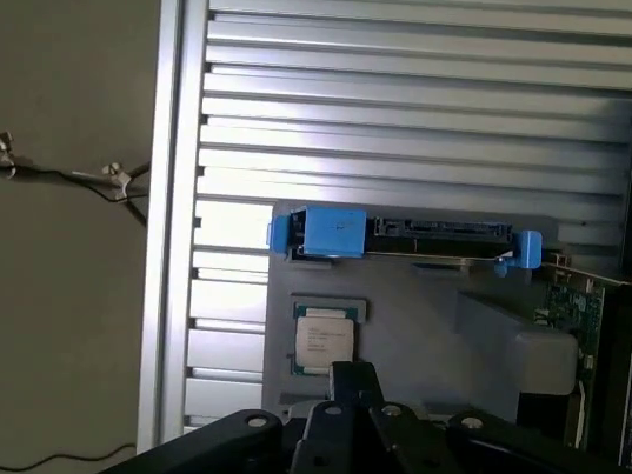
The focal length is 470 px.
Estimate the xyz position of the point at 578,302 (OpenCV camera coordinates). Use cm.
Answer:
(16.4, 4.1, 28.7)

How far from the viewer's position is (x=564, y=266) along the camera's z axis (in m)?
0.292

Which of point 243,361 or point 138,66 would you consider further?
point 138,66

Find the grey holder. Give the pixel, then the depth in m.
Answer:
(433, 322), 0.348 m

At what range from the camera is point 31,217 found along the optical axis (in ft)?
3.917

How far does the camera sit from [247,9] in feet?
1.159

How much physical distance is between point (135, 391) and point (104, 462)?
0.209 m

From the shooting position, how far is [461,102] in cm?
35.1

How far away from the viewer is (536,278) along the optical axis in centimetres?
31.2

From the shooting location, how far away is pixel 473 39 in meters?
0.350

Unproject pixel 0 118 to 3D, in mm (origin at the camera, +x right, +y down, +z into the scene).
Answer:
(-826, -311, 1204)

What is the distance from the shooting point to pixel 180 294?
35.9cm

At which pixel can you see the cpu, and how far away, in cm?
[325,336], 33.6 cm

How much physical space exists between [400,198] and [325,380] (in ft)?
0.489

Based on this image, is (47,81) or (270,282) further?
(47,81)

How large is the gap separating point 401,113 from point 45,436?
131.5 cm

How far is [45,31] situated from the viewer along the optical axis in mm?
1191

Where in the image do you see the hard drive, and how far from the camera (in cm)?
(410, 237), 20.2 cm

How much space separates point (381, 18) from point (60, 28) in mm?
1158
